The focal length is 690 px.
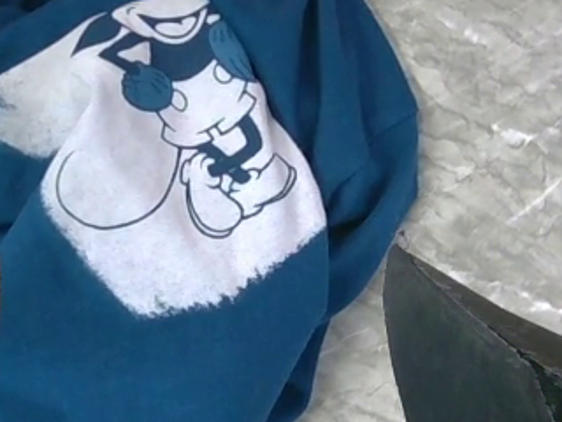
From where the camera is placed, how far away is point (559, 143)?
0.305 meters

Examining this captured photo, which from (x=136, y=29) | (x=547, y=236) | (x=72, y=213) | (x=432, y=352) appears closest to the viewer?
(x=432, y=352)

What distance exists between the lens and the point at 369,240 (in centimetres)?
29.4

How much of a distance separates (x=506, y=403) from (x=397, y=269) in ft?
0.178

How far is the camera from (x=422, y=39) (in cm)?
31.5

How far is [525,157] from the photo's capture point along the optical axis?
0.307 m

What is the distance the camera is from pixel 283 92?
0.273m

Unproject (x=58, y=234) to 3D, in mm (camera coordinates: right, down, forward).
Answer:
(-82, 9, 249)

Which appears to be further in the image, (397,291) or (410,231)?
(410,231)

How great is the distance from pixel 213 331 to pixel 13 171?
0.109m

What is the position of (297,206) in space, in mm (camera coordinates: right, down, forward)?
(6, -2, 265)

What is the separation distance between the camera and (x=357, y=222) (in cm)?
29.5

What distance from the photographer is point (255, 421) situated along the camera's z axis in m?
0.273

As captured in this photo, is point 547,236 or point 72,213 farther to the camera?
point 547,236

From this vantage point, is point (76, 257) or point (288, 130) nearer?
point (76, 257)

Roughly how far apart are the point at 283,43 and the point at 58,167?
0.331 feet

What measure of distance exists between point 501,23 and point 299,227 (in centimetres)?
13.5

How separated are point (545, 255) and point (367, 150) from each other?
0.088 meters

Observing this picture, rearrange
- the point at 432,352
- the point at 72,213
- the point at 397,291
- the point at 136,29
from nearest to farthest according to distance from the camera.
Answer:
the point at 432,352 → the point at 397,291 → the point at 72,213 → the point at 136,29

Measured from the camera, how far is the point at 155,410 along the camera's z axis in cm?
27.0

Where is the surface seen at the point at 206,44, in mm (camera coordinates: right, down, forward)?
(-30, -66, 271)

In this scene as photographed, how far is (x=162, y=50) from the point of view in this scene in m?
0.269

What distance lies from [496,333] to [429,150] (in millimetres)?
220
